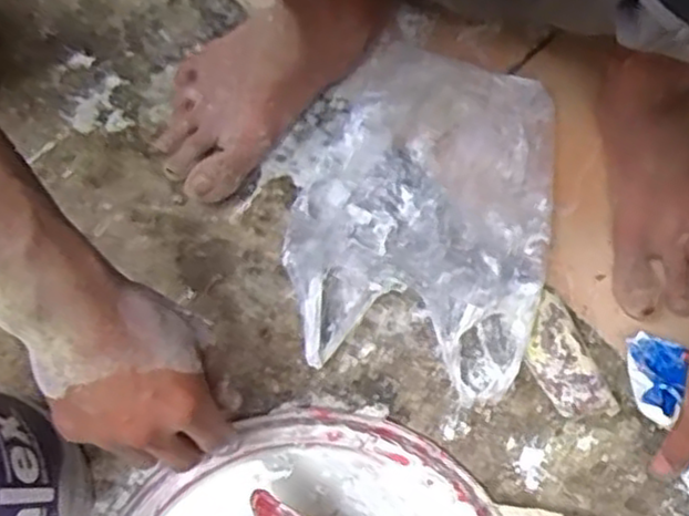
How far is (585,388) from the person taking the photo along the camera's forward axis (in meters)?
0.551

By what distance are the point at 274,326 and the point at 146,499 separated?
0.150 m

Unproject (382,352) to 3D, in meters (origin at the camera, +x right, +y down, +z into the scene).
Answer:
(0.031, 0.072, 0.606)

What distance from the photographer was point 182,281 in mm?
634

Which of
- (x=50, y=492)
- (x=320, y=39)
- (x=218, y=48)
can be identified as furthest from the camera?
(x=218, y=48)

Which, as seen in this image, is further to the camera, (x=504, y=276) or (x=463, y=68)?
(x=463, y=68)

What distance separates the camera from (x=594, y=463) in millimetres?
564

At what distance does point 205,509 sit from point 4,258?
24.5 centimetres

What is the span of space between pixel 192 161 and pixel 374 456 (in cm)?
27.2

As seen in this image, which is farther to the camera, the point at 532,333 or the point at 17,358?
the point at 17,358

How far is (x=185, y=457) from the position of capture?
1.625 feet

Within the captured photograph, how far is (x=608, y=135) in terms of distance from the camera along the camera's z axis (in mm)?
614

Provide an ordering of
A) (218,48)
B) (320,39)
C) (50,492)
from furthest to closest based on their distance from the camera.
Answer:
(218,48) > (320,39) > (50,492)

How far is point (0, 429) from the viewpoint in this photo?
50.5cm

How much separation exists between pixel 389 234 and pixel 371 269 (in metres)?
0.037

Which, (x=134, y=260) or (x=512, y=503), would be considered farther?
(x=134, y=260)

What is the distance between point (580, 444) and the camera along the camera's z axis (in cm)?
56.8

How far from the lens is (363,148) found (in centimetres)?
63.5

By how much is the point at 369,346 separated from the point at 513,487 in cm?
14.9

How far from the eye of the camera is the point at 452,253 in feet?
1.890

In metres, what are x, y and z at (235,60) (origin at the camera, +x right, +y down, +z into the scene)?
(-0.082, -0.154, 0.645)

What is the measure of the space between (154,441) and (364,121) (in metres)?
0.294

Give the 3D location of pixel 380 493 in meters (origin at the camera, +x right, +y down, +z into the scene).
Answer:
(0.027, 0.168, 0.567)
